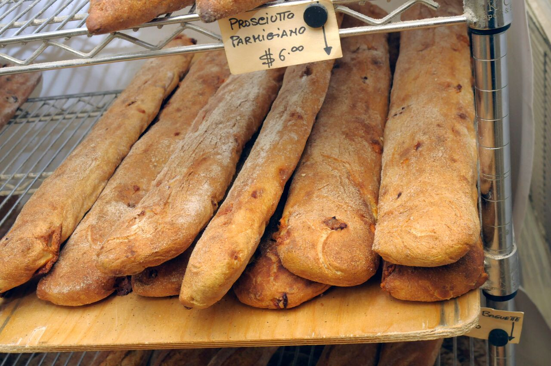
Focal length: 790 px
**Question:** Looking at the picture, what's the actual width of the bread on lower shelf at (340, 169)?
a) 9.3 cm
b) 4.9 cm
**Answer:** a)

